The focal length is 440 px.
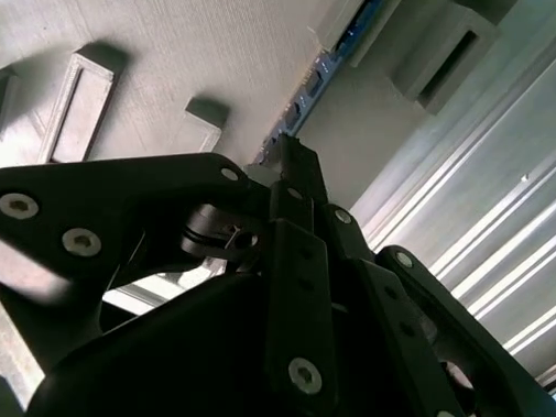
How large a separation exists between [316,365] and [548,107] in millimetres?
178

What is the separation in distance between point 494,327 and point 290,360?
0.235 m

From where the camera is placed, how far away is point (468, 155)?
0.203 meters

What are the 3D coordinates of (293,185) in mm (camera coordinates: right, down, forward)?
(4, -7, 130)

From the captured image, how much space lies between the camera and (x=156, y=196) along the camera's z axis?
0.095m

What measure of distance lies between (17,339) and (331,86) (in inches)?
5.80

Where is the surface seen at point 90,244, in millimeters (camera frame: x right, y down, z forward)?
(-33, 6, 74)

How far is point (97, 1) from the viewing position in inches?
6.30

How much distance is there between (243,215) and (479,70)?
130 mm

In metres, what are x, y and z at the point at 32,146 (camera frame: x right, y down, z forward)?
(-0.113, -0.028, 0.194)

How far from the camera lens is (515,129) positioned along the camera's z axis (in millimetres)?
197

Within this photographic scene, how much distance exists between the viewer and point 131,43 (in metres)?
0.169

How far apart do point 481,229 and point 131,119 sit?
7.04 inches

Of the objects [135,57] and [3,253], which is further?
[135,57]

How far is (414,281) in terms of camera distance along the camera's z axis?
119 millimetres

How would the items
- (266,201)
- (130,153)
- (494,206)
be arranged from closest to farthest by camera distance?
(266,201), (130,153), (494,206)

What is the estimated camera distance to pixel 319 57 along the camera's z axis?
16.8 centimetres

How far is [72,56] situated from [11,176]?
102 mm

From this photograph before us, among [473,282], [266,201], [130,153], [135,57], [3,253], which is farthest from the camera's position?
[473,282]

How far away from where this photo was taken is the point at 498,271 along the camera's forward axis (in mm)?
240

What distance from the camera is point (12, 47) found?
0.557 feet

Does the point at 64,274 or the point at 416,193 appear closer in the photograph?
the point at 64,274

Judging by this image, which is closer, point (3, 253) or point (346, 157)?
point (3, 253)
